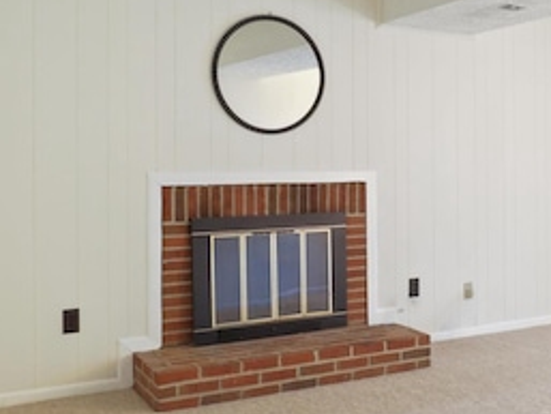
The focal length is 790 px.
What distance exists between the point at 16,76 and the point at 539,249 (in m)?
3.53

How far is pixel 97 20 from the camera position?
4290 millimetres

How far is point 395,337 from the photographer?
14.5 ft

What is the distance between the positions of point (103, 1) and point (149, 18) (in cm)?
23

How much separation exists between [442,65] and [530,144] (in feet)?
3.04

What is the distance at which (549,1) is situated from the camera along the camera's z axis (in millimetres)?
4052

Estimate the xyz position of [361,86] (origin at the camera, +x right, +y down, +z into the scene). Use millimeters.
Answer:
(541, -748, 4884)

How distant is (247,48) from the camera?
181 inches

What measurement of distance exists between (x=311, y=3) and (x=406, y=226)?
150 centimetres

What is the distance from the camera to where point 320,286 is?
4.72m

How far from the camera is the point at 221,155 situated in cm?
455

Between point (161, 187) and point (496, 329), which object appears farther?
point (496, 329)

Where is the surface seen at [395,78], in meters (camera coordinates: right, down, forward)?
(0.77, -0.82, 4.98)

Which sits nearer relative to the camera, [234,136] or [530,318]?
[234,136]

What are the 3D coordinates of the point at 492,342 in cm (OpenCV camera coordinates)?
(142, 89, 503)

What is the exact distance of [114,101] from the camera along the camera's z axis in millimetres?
4333

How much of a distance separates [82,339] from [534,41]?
3.57 metres

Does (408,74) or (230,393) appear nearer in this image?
(230,393)

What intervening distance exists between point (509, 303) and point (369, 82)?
186 centimetres

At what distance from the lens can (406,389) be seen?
4.09 m

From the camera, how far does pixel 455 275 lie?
5184 mm
